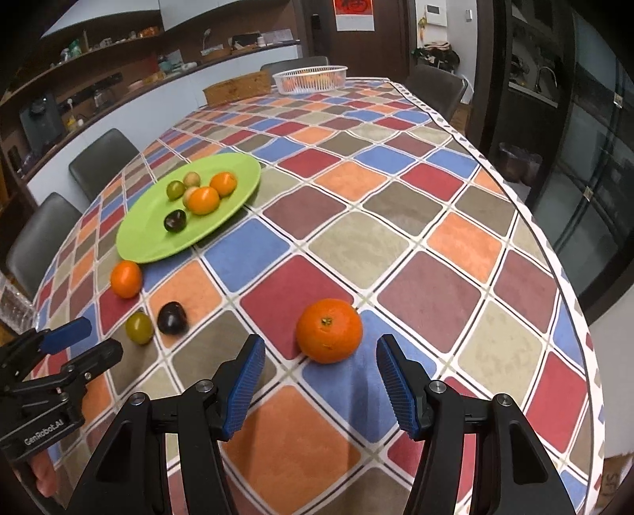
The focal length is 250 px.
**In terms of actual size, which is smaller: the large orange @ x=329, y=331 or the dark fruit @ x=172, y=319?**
dark fruit

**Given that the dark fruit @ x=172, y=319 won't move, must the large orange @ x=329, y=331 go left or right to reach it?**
left

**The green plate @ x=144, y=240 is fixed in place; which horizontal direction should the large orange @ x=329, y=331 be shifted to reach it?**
left

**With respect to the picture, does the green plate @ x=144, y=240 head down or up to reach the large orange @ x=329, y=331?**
down

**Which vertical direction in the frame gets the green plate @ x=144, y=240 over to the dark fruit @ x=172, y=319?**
down

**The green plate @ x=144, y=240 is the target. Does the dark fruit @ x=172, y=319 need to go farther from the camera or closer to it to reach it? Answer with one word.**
farther

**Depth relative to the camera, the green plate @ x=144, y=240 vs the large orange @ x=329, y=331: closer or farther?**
farther

